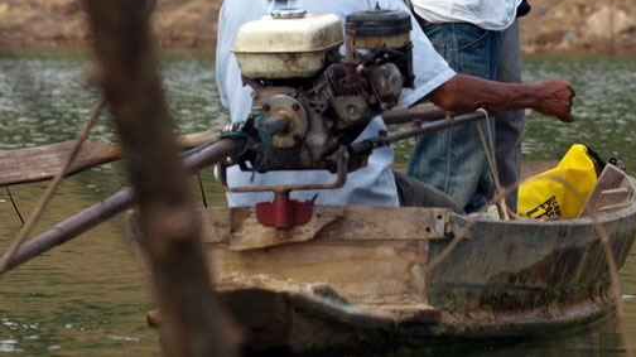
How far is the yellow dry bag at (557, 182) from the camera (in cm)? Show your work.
Edge pixels: (520, 216), (598, 159)
True size ≈ 37.1 cm
Size in the image = sqrt((598 - 520)^2 + (216 - 159)^2) = 97 px
Focal length ≈ 3660 px
Depth = focal length * true size / size in the image = 3660 * 37.1 / 97 = 1399.9 cm
